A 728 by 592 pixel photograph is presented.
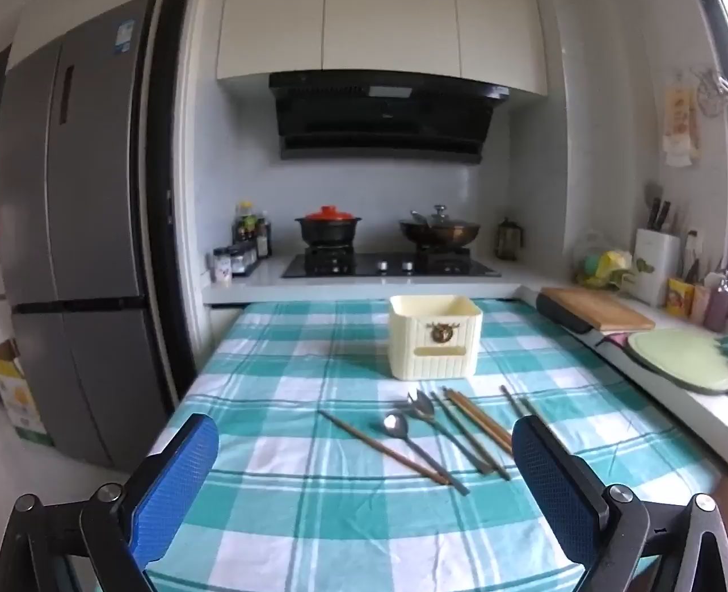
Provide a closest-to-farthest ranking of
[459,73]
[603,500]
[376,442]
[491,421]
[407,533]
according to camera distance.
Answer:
[603,500], [407,533], [376,442], [491,421], [459,73]

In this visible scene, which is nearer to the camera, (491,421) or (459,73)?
(491,421)

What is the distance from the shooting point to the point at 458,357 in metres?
0.610

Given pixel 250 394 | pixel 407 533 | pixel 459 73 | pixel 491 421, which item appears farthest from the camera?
pixel 459 73

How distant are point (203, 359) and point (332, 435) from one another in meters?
0.719

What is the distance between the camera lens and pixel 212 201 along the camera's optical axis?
3.609 feet

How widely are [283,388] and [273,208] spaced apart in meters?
1.105

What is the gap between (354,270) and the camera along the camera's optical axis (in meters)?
1.203

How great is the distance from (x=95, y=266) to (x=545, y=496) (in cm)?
124.5

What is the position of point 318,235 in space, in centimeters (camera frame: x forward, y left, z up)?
(123.8, 16.2, 21.7)

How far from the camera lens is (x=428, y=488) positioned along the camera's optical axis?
14.48 inches

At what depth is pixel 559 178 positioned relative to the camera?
1127 millimetres

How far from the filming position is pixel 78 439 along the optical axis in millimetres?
1080

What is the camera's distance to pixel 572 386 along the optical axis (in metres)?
0.570

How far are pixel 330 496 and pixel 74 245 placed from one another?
1.138m

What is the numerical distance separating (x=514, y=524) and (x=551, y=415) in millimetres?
248

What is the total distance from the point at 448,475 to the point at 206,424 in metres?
0.372

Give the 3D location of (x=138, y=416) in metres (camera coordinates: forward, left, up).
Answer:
(1.050, 0.838, -0.433)

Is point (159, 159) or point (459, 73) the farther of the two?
point (459, 73)

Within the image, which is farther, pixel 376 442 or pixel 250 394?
pixel 250 394

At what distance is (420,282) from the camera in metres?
1.081

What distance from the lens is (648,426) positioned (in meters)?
0.416

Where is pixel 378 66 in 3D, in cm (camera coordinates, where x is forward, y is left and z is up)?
(103.4, -4.9, 80.2)
